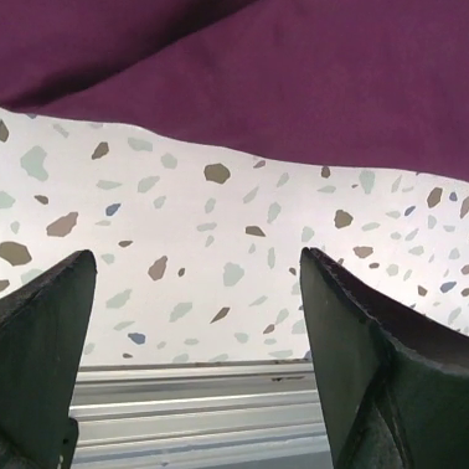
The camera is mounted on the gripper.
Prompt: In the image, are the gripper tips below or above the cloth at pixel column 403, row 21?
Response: below

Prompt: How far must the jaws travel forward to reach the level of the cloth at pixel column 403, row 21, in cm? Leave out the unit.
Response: 20

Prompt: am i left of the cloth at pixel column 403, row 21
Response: yes

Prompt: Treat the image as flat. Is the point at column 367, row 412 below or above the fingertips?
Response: below

